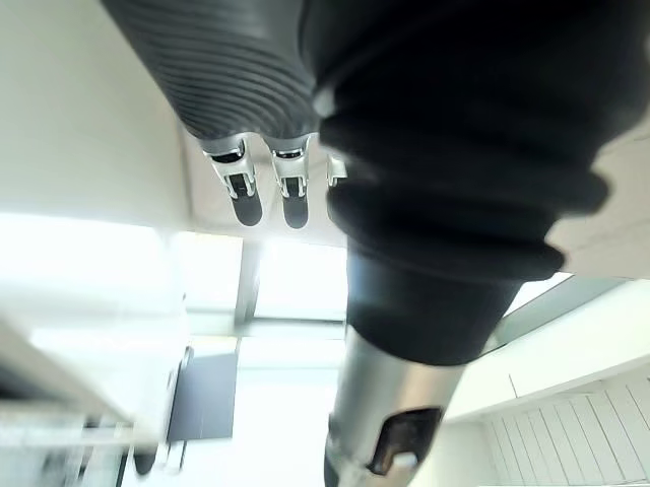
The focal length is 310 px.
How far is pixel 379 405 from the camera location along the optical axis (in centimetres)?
6.1

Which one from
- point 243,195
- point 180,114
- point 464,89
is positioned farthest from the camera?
point 243,195

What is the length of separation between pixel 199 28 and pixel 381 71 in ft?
0.11

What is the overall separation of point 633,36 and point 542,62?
0.46 inches

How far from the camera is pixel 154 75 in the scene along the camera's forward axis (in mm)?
72

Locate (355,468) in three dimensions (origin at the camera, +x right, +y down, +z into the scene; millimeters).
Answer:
(4, 45, 65)

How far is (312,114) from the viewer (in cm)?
7.8

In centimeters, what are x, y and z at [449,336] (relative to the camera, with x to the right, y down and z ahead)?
(2.1, 1.5, 5.6)

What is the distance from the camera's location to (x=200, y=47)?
5.6 centimetres

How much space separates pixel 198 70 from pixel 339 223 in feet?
0.14

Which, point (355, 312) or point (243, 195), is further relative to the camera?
point (243, 195)

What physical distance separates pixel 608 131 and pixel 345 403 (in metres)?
0.07

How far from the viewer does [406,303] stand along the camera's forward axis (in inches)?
2.26

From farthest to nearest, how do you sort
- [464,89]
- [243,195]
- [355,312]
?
[243,195] > [355,312] > [464,89]

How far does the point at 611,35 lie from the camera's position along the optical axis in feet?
0.12

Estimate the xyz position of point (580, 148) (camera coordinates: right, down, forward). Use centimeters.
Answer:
(3.5, -1.5, 4.4)

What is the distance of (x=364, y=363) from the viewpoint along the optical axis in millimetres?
64

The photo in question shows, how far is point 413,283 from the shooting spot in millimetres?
56

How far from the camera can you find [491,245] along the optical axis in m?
0.05

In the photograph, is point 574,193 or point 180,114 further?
point 180,114

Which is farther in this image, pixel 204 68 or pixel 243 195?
pixel 243 195

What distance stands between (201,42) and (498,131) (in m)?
0.05
